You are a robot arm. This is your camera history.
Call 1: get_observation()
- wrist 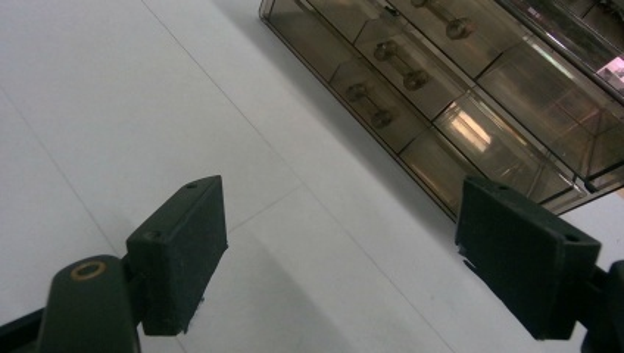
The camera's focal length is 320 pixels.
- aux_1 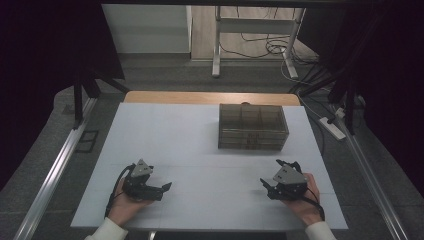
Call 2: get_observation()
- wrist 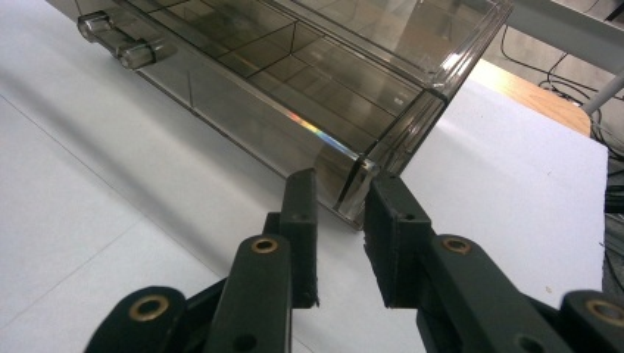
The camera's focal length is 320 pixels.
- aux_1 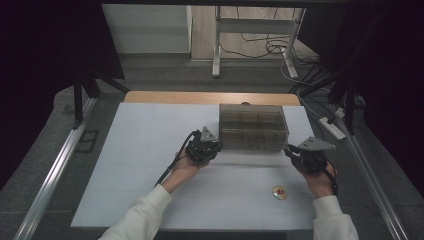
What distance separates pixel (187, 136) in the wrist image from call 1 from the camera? 17cm.
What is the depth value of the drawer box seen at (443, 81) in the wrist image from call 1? 18cm.
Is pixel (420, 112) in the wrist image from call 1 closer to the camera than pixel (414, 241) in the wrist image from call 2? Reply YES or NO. NO.
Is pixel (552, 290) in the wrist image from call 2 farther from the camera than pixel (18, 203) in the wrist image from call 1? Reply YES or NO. YES.
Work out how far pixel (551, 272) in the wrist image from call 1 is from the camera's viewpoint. 7cm.
